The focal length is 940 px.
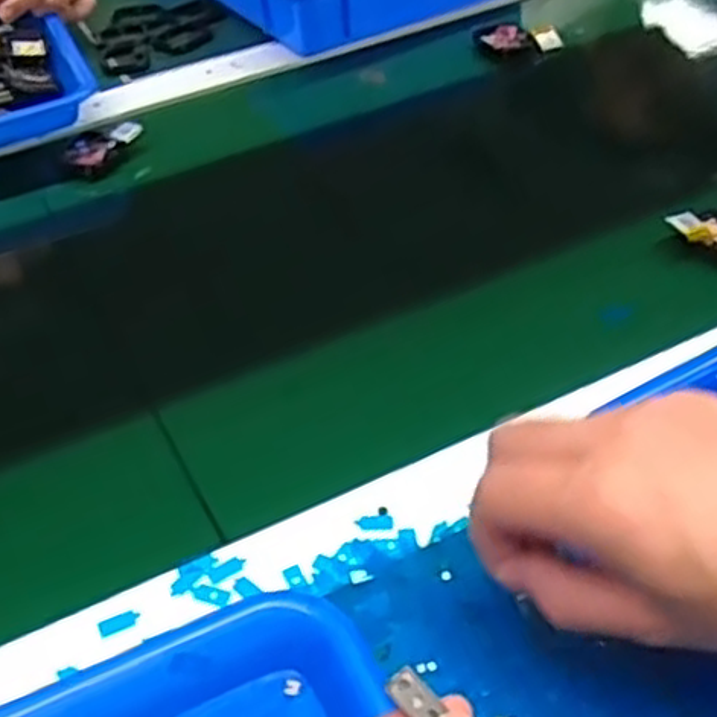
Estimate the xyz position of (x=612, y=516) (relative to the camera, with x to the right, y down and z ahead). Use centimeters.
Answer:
(7.5, 4.7, 28.3)

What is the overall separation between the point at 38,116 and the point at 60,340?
50.0 cm

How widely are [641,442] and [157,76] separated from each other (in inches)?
21.03

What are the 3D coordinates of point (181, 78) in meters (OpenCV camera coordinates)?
(-0.135, -0.214, 0.707)

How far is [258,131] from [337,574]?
1.334 ft

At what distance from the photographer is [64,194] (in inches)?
24.56

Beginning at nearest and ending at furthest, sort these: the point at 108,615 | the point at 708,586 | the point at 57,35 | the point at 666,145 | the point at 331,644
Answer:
the point at 708,586
the point at 331,644
the point at 108,615
the point at 57,35
the point at 666,145

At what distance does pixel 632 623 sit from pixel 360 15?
547 millimetres

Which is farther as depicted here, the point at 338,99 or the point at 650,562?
the point at 338,99

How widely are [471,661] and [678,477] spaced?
118 mm

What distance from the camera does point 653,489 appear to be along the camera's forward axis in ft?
0.93

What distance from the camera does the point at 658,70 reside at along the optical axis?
135.1 centimetres

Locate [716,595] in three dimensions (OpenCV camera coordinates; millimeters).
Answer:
(104, 69, 279)

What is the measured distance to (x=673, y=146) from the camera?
4.577 ft

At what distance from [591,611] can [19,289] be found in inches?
35.29

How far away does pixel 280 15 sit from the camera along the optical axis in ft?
2.33

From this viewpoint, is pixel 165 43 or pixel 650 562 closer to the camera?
pixel 650 562

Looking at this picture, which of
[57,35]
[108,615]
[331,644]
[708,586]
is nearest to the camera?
[708,586]

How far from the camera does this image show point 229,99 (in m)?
0.68

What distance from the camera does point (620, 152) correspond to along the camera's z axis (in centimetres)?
143.2

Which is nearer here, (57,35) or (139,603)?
(139,603)

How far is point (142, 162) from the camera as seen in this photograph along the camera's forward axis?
2.100 ft

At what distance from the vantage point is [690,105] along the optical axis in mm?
1355
